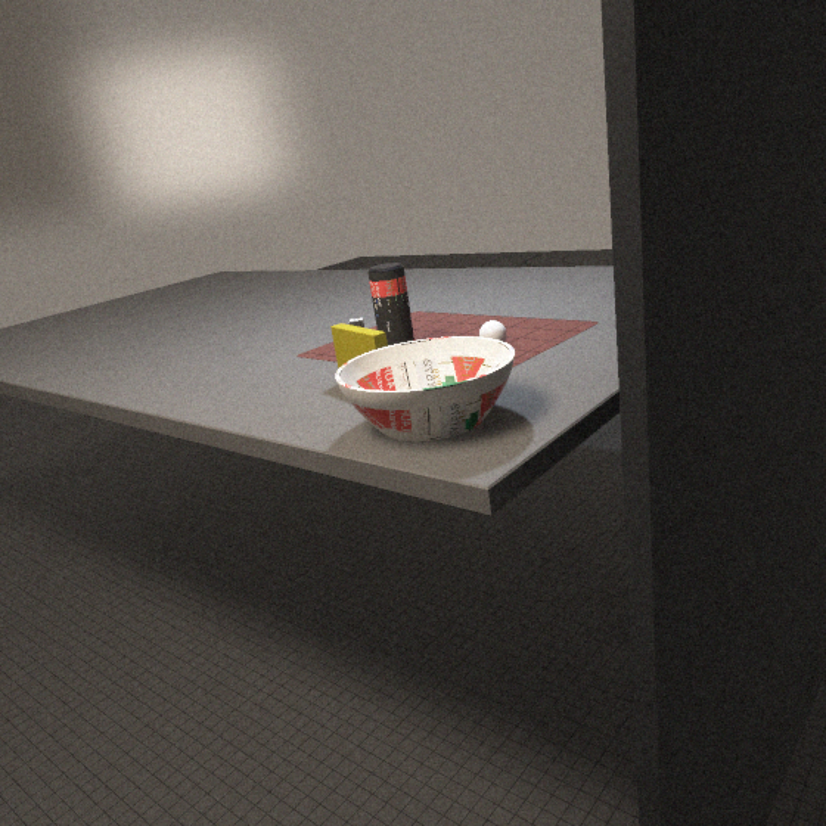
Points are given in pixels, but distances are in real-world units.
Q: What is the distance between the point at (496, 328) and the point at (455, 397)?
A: About 34.8cm.
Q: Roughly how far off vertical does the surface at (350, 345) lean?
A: About 0 deg.
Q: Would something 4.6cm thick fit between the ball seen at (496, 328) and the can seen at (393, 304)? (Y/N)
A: Y.
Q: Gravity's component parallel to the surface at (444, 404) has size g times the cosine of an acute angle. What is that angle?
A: About 25 deg.
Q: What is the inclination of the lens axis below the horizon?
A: About 20 deg.
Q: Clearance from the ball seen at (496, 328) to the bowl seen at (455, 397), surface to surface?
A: About 16.9cm.
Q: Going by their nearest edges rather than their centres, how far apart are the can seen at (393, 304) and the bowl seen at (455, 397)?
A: About 18.1cm.
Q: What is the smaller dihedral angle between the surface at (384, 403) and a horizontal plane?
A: About 70 deg.
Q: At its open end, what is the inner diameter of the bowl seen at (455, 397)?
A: About 18.7cm.
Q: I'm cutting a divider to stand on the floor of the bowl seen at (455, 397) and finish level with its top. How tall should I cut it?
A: About 6.1cm.
